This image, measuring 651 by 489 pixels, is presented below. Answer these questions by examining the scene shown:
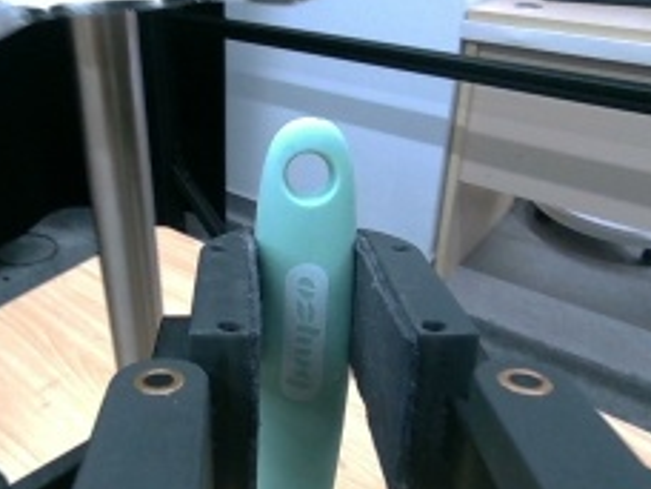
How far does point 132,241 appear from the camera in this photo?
0.182m

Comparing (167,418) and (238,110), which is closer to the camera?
(167,418)

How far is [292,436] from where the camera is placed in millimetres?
121

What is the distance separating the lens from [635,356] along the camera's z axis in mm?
1558

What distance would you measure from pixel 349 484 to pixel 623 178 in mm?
1133

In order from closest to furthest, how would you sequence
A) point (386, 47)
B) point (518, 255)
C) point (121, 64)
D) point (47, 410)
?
point (121, 64) < point (47, 410) < point (386, 47) < point (518, 255)

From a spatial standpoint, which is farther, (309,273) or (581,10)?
(581,10)

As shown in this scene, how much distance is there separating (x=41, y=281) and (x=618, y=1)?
1560 millimetres

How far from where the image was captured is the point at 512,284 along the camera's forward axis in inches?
70.40

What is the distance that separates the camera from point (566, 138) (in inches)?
55.84

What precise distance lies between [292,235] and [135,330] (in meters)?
0.118

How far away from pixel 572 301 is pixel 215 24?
1164 mm

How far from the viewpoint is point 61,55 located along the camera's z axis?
5.474 feet

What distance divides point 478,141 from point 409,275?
1.500m

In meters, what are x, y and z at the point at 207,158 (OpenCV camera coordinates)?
(-0.335, -0.240, 1.716)

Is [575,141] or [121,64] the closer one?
[121,64]

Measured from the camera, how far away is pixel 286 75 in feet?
5.589

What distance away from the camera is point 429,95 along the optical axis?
4.998 feet

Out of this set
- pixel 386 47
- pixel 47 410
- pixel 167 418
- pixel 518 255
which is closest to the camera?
pixel 167 418

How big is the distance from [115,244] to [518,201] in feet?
6.993

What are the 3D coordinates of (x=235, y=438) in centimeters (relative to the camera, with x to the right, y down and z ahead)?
(-1.2, 2.5, 7.8)

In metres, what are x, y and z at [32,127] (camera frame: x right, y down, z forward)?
(-0.827, -0.332, 1.667)

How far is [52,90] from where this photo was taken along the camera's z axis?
1685mm
